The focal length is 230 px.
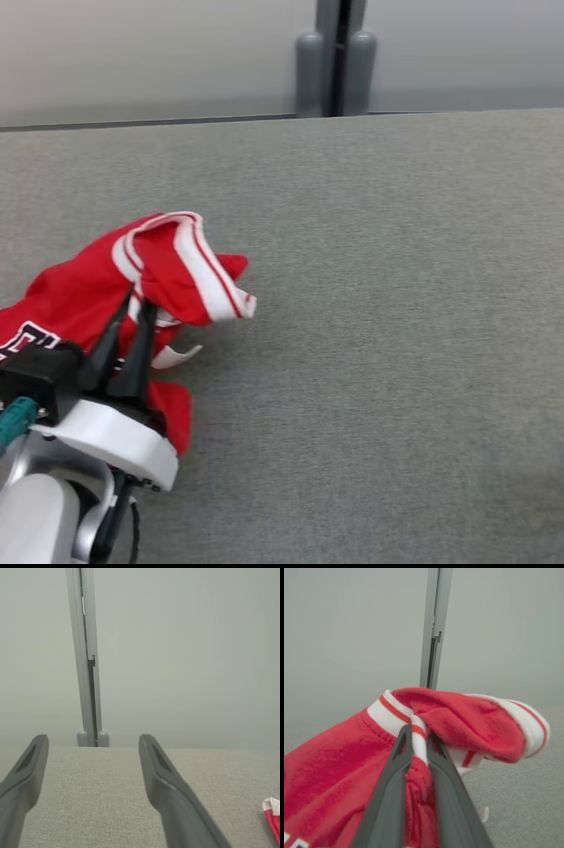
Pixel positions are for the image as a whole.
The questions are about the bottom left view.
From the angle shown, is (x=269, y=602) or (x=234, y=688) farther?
(x=234, y=688)

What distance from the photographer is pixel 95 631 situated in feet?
2.15

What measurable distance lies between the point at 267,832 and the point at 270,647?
54.2 centimetres

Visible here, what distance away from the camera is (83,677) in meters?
0.71

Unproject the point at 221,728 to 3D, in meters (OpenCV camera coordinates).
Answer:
(0.253, 0.067, 0.789)

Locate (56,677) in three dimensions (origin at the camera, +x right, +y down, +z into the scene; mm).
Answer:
(-271, -102, 702)

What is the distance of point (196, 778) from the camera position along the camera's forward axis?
381 mm

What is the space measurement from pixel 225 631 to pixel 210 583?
130 millimetres

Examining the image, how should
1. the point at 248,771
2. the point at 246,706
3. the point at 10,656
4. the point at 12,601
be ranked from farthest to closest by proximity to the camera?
the point at 246,706
the point at 10,656
the point at 12,601
the point at 248,771

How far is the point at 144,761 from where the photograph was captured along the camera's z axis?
96mm

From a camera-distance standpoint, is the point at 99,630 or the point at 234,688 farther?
the point at 234,688

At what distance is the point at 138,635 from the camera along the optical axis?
0.67 metres

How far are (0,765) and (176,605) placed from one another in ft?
1.90

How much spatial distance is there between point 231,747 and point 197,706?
19.0 centimetres

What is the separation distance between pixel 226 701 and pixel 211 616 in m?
0.25

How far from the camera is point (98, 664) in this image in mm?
694

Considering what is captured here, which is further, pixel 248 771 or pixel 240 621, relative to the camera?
pixel 240 621

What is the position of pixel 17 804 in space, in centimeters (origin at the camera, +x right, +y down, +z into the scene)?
(-3.8, 3.0, 6.3)

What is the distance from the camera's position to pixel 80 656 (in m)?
0.68

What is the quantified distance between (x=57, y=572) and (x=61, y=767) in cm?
52.4

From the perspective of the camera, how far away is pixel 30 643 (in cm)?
65.4

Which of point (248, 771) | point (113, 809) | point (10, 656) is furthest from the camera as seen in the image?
point (10, 656)

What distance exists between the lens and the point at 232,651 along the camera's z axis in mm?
693
